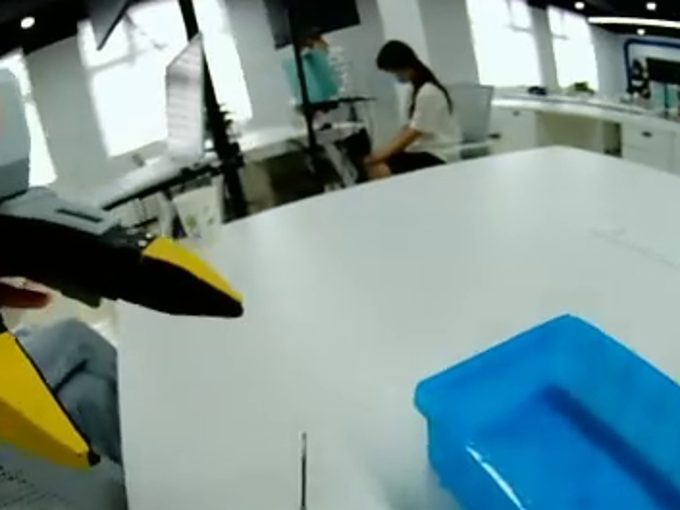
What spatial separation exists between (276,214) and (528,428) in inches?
22.28

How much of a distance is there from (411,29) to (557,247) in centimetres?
389.4

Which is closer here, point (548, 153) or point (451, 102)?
point (548, 153)

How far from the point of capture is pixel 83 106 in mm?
3352

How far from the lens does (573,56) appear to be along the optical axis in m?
5.004

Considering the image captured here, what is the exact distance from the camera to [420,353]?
292mm

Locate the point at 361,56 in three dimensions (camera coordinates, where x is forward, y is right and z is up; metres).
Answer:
(4.351, 0.290, 2.329)

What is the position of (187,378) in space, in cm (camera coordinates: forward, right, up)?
(30.1, -12.3, -9.8)

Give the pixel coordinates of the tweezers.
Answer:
(303, 474)

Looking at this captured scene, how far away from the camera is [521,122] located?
284.8cm

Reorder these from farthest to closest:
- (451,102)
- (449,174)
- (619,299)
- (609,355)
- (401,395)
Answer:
(451,102) → (449,174) → (619,299) → (401,395) → (609,355)

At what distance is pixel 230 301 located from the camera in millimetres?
162

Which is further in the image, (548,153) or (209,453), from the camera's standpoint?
(548,153)

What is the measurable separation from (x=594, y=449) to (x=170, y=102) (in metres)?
0.995

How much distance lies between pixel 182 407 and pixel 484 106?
7.711ft

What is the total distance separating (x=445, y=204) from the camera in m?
0.618

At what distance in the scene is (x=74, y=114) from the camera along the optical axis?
332.1cm

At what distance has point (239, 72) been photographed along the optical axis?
4.008m
